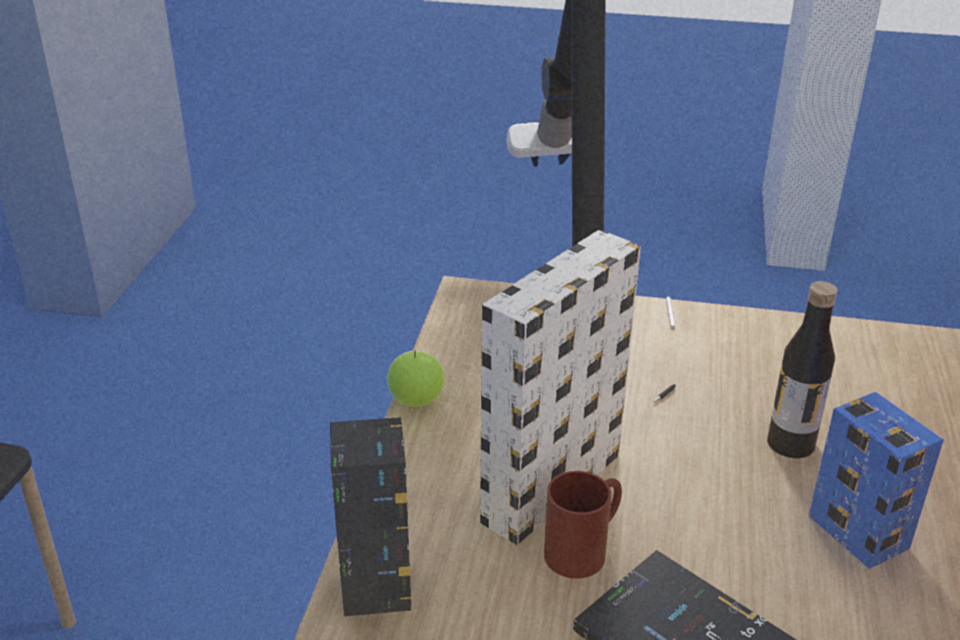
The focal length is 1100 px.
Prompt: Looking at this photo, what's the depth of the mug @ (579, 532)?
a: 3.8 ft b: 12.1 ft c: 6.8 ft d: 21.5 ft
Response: a

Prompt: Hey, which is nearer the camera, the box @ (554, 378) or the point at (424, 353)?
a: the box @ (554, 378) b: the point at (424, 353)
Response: a

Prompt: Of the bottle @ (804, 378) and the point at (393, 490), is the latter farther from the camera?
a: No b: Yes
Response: a

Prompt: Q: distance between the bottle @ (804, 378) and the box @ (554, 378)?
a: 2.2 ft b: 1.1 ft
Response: b

